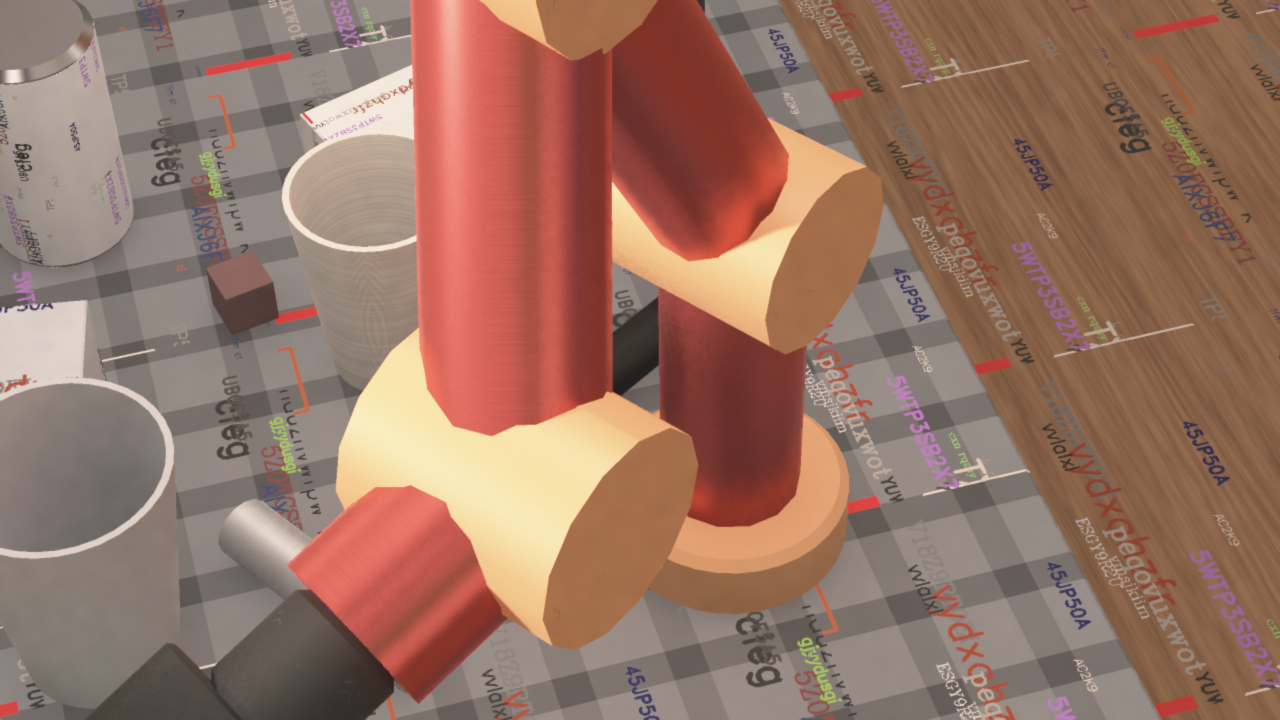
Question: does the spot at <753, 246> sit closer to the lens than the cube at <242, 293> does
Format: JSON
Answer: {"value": true}

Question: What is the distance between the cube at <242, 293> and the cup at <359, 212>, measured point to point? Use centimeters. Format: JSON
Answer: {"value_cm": 6.9}

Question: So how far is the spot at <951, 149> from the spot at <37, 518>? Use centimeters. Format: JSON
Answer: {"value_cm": 130.5}

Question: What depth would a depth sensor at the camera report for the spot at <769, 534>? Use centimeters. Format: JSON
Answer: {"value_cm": 104.2}

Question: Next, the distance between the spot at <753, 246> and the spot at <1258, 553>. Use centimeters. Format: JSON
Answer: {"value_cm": 108.3}

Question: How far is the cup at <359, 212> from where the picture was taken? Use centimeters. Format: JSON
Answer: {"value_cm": 113.9}

